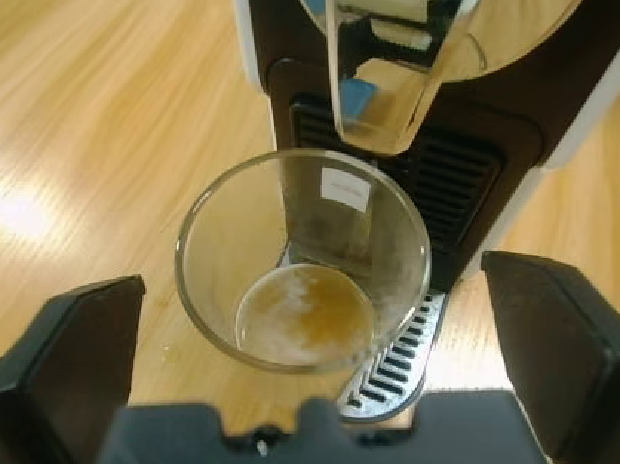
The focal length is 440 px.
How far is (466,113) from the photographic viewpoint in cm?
13.4

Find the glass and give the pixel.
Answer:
(301,260)

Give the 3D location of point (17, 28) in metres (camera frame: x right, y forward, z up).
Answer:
(-0.223, 0.362, 0.152)

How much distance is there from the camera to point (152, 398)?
0.20 m

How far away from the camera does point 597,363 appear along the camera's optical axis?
0.07 meters

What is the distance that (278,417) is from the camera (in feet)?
0.65

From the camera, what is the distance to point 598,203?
0.27 meters

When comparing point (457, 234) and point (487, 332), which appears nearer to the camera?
point (457, 234)

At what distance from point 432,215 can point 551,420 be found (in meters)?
0.10

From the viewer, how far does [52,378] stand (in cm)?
7.5

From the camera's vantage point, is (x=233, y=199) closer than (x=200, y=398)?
Yes

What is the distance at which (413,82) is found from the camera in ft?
0.32

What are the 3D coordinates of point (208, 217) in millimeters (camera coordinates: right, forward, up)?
(-30, 132, 4)

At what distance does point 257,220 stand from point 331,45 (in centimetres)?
6.6

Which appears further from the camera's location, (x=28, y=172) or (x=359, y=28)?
(x=28, y=172)

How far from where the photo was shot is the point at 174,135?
0.986 ft

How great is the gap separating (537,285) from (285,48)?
0.09 metres

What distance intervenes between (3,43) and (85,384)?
0.36 m
